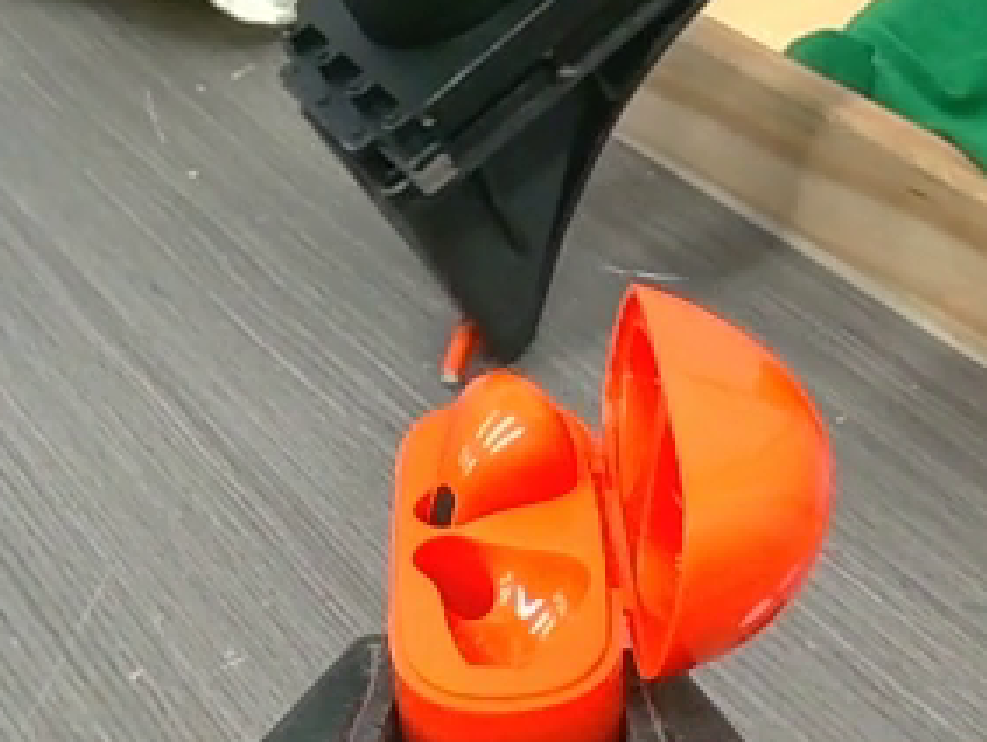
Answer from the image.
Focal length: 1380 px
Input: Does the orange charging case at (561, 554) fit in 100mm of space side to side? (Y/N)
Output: Y
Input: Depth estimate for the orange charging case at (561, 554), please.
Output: Roughly 12.6cm from the viewpoint.
